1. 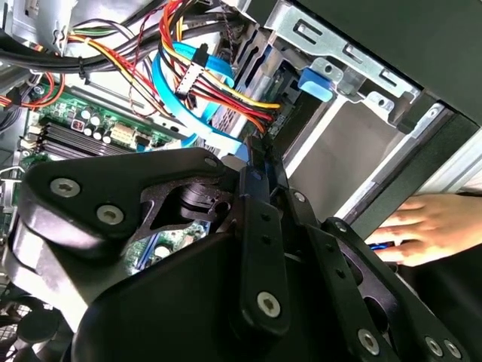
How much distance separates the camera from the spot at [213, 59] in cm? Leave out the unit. 17.9
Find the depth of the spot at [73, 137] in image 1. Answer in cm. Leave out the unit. 28.9
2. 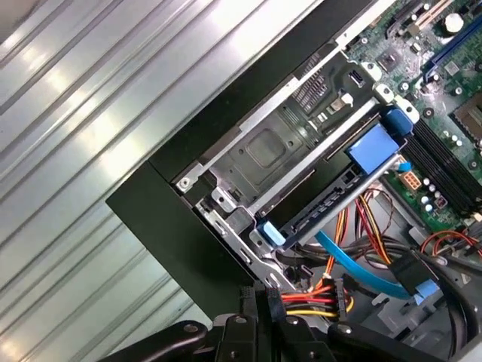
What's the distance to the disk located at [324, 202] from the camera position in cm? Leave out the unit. 19.1
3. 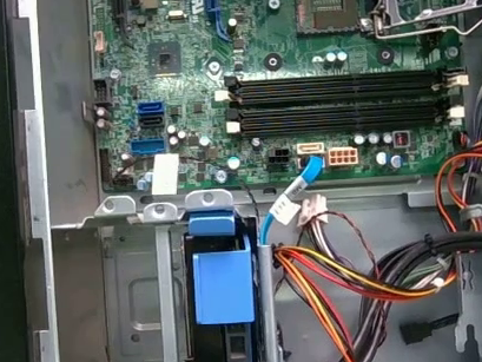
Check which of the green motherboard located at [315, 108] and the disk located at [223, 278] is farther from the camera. green motherboard
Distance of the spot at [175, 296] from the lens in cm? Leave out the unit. 17.3
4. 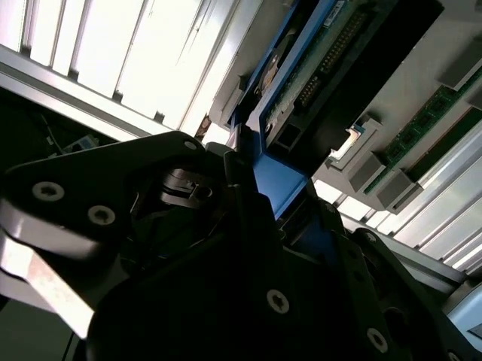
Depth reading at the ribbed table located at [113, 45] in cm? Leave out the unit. 24.2
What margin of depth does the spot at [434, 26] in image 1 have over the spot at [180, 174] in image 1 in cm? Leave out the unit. 2.3
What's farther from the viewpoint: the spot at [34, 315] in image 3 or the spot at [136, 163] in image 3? spot at [136, 163] in image 3
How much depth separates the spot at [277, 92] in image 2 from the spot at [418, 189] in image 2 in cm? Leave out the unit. 14.7
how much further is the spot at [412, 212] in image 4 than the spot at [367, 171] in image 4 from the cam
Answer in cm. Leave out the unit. 5.1
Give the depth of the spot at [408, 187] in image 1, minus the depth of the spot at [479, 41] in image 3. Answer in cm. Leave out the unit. -16.6
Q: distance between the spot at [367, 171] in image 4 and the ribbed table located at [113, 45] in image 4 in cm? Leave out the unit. 24.3
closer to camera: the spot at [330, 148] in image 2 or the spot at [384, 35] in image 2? spot at [330, 148] in image 2
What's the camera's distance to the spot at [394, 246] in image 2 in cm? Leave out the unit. 28.9
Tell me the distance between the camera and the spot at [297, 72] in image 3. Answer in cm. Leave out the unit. 31.8
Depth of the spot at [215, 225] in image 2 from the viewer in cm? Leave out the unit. 17.7
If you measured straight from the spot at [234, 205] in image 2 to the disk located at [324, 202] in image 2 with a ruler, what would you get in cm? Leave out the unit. 5.7
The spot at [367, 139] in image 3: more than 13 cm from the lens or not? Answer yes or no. Yes
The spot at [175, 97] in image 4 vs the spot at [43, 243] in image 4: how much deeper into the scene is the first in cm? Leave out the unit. 19.8
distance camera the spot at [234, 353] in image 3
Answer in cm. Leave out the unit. 16.9
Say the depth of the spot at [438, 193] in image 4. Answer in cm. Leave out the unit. 30.5
